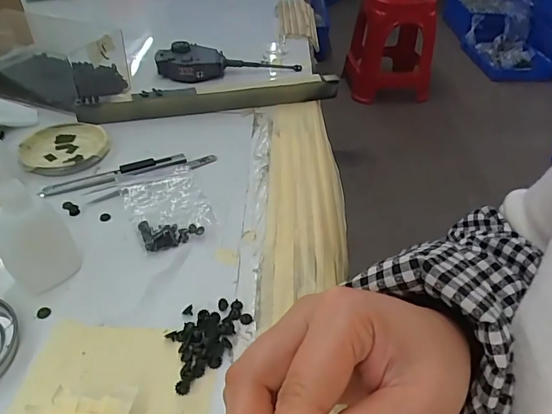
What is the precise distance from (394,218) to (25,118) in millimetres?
1364

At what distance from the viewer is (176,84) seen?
56.9 centimetres

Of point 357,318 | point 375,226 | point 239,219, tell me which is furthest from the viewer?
point 375,226

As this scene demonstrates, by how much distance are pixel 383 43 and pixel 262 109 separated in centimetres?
205.1

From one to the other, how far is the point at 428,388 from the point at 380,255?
1.44 metres

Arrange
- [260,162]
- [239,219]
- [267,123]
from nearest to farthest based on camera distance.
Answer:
1. [239,219]
2. [260,162]
3. [267,123]

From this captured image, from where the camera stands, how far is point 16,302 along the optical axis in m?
0.29

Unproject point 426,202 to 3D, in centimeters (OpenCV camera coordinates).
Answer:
(58.9, -1.7, 169.4)

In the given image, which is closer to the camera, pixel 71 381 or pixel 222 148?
pixel 71 381

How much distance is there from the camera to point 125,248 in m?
0.34

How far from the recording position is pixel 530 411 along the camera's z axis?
0.622ft

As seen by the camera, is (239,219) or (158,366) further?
(239,219)

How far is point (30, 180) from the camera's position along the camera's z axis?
0.39 m

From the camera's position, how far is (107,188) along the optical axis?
38.2 cm

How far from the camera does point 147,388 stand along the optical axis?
0.25m

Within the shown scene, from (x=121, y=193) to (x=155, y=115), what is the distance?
145 mm

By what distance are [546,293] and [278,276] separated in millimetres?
165

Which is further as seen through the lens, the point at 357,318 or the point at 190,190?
the point at 190,190

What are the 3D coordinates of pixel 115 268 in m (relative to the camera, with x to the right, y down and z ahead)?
(-0.119, 0.045, 0.322)

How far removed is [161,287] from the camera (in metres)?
0.31

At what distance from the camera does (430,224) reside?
5.476 ft

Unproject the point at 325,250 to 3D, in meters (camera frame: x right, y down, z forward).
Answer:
(0.038, 0.034, 0.337)

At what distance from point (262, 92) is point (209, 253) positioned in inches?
9.49
